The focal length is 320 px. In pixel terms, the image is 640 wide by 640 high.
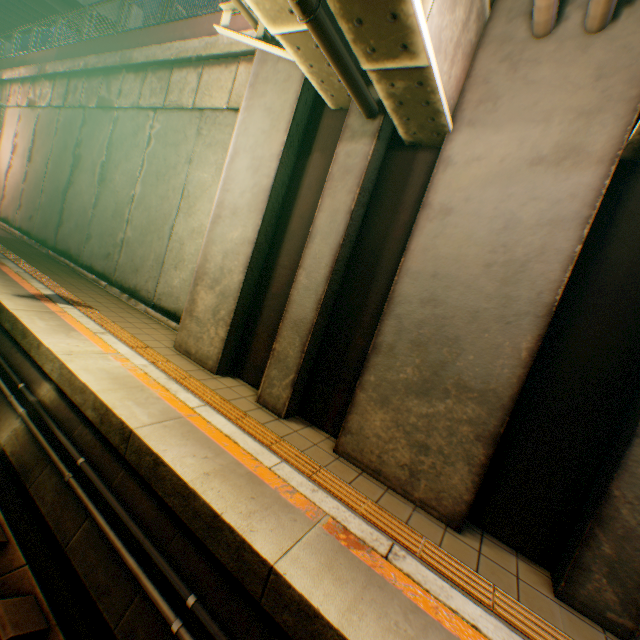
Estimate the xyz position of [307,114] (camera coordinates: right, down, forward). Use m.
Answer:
(-0.20, -3.27, 5.09)

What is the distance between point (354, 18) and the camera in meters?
2.54

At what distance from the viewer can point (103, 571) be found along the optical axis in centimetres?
296

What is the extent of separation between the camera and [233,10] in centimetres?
512

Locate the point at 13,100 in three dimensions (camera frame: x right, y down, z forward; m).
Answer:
(-13.09, -9.37, 13.66)

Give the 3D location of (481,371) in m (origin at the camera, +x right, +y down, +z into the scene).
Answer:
(1.71, 0.55, 3.39)

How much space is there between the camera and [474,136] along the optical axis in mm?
3568

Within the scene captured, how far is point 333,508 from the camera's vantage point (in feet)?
10.3

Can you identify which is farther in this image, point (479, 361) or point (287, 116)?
point (287, 116)

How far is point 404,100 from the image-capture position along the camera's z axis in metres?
3.39

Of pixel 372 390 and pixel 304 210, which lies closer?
pixel 372 390

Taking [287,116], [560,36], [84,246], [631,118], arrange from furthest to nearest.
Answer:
[84,246]
[287,116]
[560,36]
[631,118]

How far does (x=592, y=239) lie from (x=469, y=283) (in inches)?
49.0

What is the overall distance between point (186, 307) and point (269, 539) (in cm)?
441

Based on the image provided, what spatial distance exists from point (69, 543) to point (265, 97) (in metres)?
6.38

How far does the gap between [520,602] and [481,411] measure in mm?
1595

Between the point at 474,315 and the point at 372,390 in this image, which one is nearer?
the point at 474,315

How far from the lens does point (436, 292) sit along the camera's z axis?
12.1 feet

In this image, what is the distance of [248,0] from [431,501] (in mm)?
5721

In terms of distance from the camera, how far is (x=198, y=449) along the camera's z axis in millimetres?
3371

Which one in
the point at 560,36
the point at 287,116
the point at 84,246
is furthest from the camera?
the point at 84,246

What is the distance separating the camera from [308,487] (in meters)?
3.33

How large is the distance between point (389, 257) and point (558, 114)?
2.20 m
